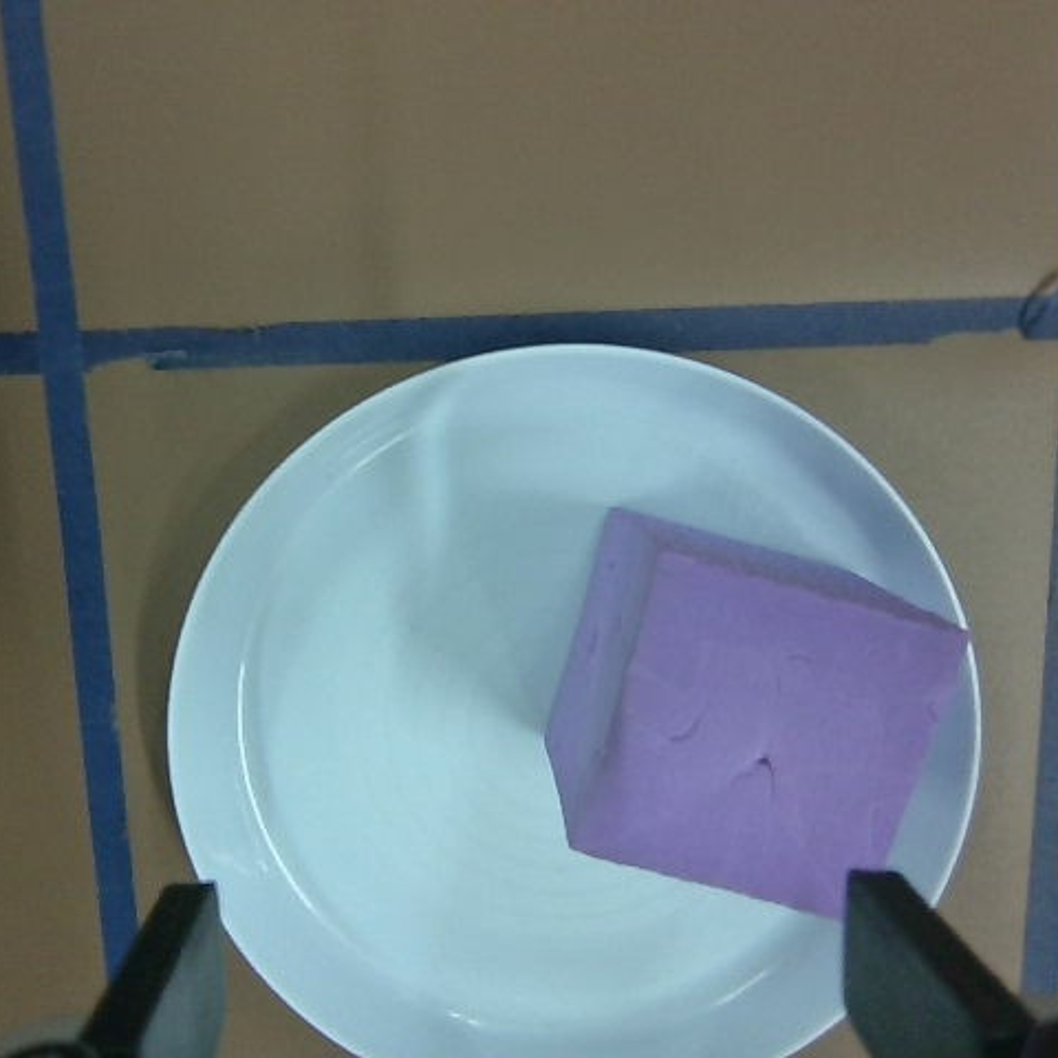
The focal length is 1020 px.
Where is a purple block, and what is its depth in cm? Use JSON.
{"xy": [754, 715], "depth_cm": 19.2}
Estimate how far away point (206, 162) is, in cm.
23.8
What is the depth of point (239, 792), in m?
0.25
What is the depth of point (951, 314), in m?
0.24
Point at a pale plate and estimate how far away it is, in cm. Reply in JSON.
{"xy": [338, 706], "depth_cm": 25.3}
